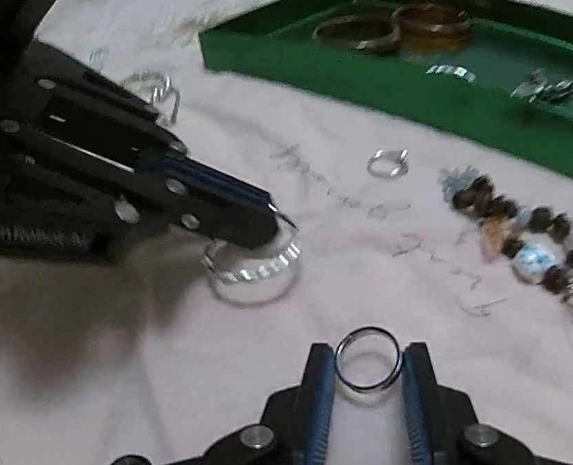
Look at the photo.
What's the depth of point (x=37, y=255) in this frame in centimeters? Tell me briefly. 10.5 centimeters, roughly.
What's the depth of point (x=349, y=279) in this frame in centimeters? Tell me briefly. 15.6 centimeters, roughly.
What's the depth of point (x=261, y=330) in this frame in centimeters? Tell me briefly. 14.7 centimeters, roughly.
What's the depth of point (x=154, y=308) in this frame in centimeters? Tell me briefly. 16.1 centimeters, roughly.
